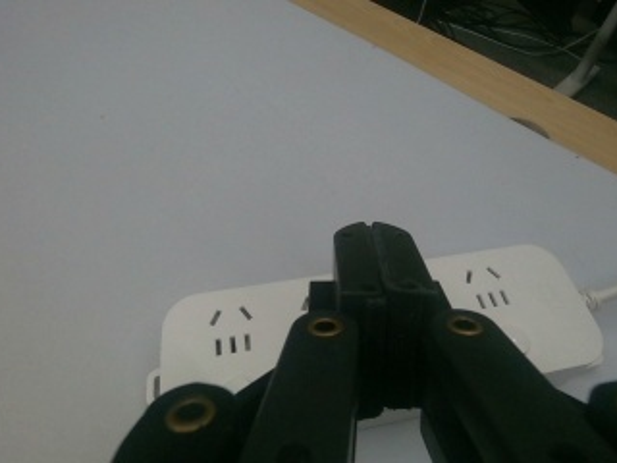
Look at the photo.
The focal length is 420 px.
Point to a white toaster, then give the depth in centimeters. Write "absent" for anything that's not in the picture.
absent
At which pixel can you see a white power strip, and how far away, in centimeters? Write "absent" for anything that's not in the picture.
[234, 323], 18.8 centimetres
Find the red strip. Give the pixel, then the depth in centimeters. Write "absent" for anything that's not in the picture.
absent
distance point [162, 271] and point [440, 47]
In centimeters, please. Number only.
33.2
